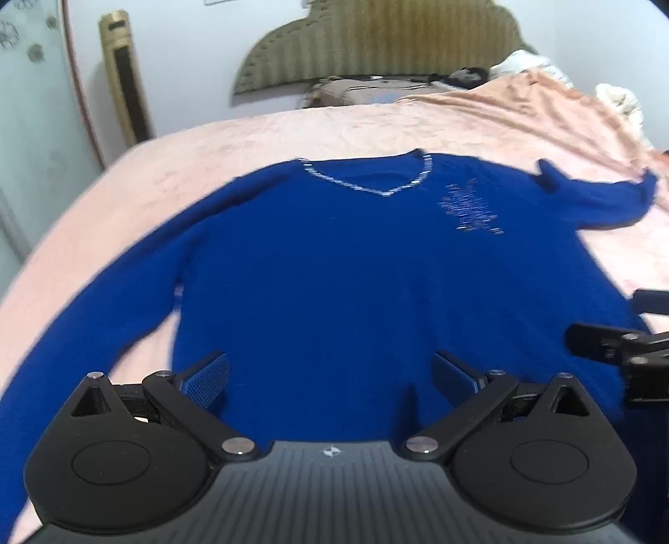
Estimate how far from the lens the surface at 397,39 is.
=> 122.3 centimeters.
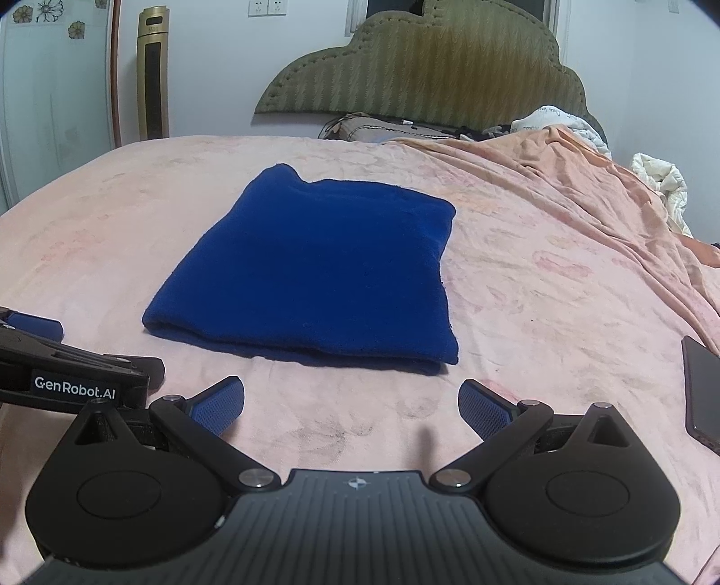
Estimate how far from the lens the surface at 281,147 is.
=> 62.6 centimeters.
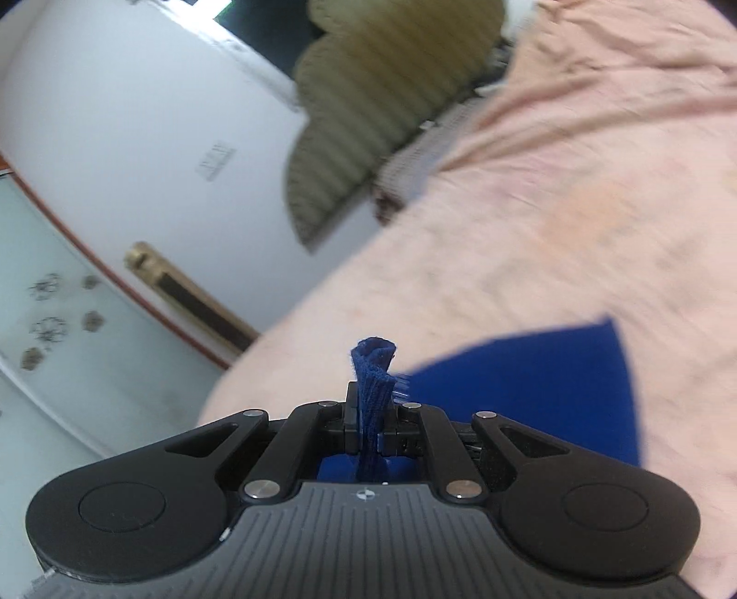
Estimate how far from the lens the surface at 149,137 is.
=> 113.0 centimeters.
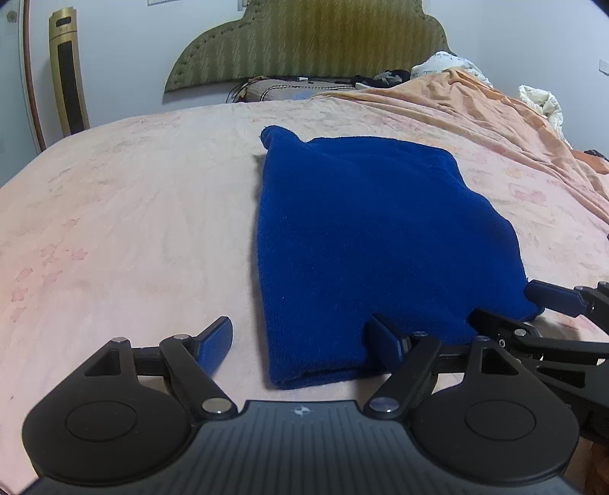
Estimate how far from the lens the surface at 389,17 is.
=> 120.7 centimeters.
